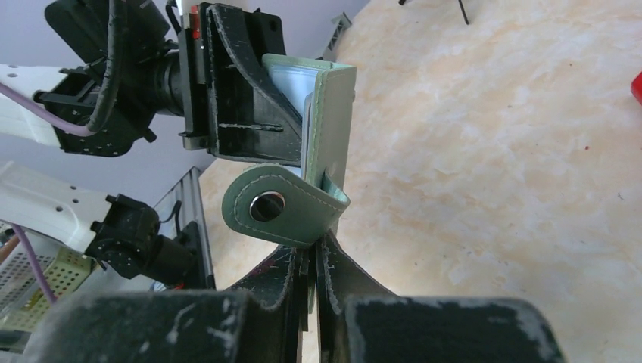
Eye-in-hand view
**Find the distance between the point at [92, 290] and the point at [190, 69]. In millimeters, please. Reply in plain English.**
The vector from the point at [92, 290] to the point at [190, 69] has a length of 717 mm.

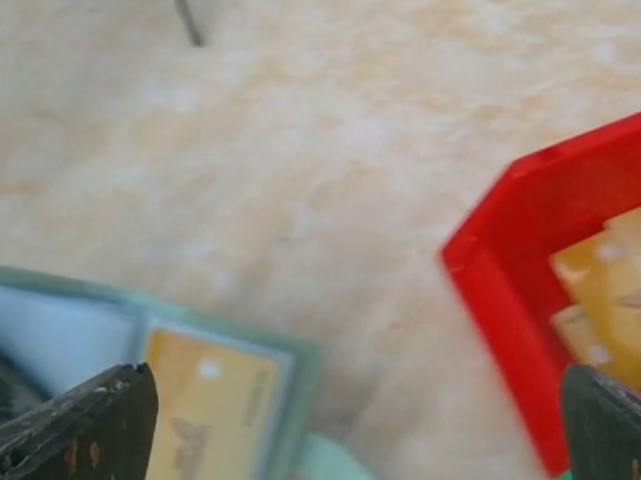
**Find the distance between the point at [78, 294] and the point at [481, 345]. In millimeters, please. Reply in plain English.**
The vector from the point at [78, 294] to the point at [481, 345] has a length of 189 mm.

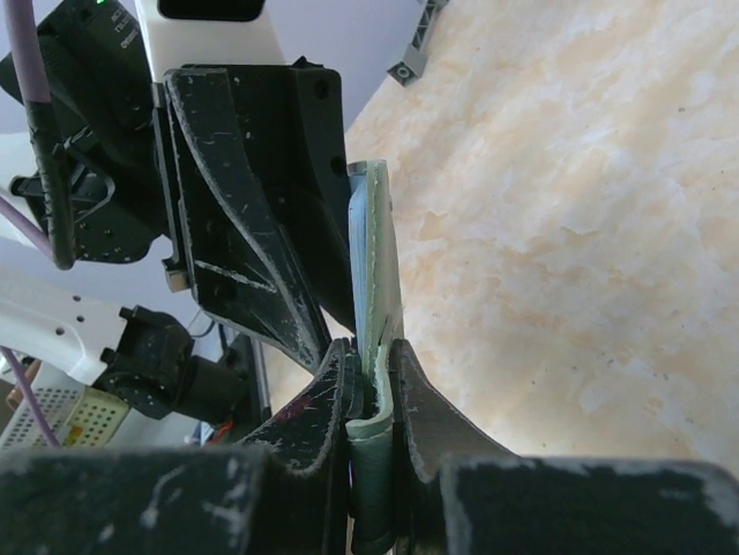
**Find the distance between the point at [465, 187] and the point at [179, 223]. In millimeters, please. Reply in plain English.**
The vector from the point at [465, 187] to the point at [179, 223] has a length of 258 mm.

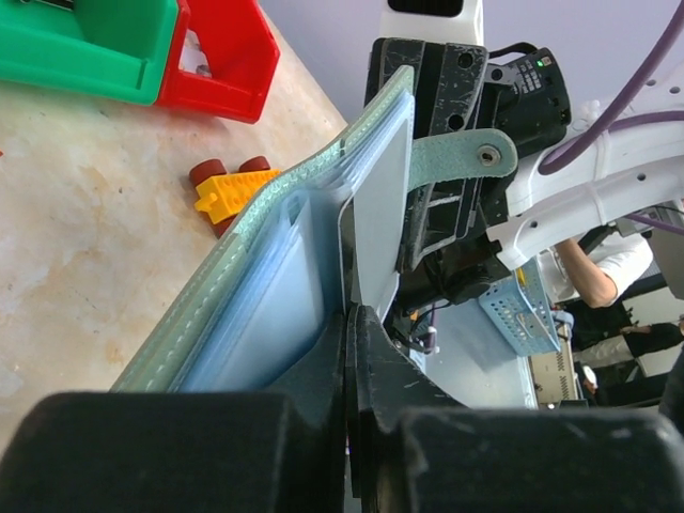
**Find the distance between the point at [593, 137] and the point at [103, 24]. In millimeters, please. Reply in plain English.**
The vector from the point at [593, 137] to the point at [103, 24] has a length of 362 mm.

